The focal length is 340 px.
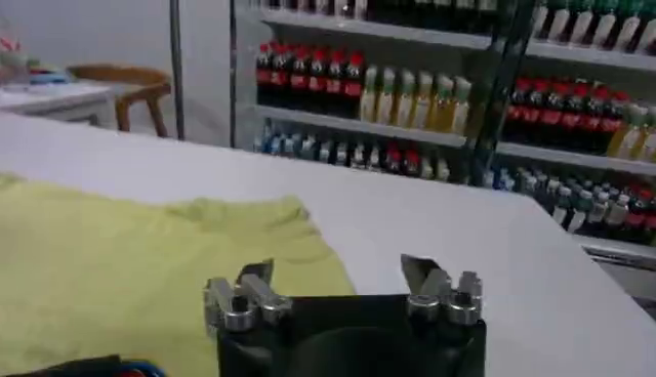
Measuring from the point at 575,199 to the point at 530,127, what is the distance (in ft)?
1.172

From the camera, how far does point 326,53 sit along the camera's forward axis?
1.391 meters

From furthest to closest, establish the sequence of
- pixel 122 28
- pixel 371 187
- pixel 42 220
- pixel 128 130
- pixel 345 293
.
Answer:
pixel 122 28
pixel 128 130
pixel 371 187
pixel 42 220
pixel 345 293

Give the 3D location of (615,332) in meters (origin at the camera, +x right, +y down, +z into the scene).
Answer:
(0.292, 0.141, 0.346)

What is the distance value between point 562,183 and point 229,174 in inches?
54.69

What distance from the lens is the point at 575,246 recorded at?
50.0cm

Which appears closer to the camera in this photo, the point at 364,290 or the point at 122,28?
the point at 364,290

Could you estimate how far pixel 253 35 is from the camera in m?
1.831

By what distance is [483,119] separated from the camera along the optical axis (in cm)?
120.5

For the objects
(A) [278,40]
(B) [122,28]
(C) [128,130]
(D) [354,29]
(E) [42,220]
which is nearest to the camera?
(E) [42,220]

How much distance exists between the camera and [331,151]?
1.519 m

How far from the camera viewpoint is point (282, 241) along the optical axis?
1.389 feet

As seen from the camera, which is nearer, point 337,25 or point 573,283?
point 573,283

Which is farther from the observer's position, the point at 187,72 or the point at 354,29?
the point at 187,72

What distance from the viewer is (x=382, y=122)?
4.469ft

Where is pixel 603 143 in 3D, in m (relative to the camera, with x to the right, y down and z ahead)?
(1.044, -0.197, 1.291)

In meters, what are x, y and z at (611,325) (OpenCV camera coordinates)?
(0.296, 0.137, 0.355)

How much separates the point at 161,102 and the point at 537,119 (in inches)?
79.96

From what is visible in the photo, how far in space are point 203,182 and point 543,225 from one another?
560 mm

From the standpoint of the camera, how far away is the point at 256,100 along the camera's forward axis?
4.739 ft

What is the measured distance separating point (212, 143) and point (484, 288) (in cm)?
204.1

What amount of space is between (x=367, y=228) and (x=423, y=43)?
1.358 meters

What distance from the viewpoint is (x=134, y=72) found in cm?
177.3
